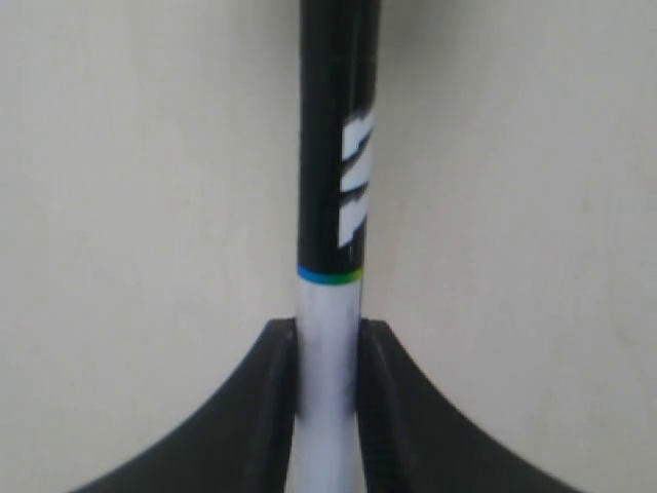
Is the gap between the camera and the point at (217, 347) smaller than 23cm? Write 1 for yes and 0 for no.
1
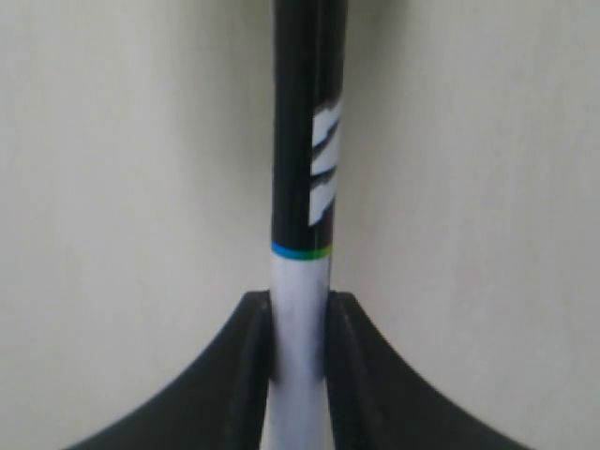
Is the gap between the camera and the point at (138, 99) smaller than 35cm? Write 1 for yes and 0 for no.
1
